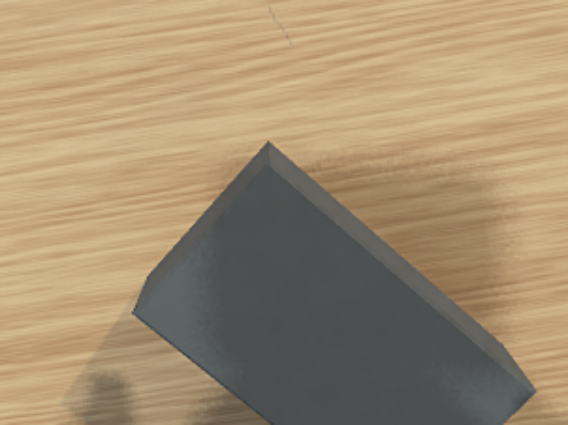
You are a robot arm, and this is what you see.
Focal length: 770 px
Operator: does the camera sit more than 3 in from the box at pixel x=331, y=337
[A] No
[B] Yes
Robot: B
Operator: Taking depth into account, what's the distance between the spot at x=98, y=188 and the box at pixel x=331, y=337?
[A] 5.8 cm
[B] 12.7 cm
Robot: A
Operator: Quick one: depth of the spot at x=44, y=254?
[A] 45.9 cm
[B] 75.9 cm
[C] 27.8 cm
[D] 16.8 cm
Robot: D
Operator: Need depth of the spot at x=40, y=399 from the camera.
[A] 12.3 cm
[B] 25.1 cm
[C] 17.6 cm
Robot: C
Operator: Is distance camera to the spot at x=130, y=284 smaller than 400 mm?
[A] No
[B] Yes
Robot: B
